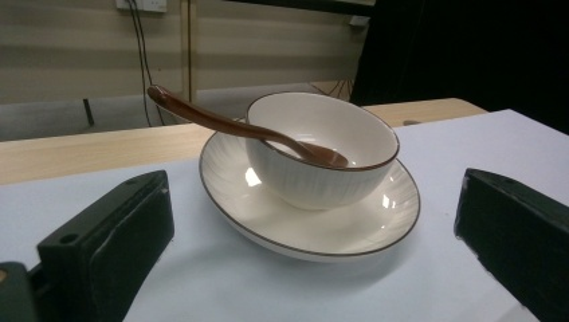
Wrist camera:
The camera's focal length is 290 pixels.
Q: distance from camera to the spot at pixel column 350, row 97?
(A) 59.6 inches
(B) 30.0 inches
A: (A)
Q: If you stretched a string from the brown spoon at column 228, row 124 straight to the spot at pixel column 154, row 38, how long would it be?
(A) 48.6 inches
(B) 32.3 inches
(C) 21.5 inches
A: (A)
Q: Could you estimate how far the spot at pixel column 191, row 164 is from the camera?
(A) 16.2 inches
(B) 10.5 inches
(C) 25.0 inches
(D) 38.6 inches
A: (B)
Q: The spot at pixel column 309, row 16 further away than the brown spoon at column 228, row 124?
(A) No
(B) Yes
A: (B)
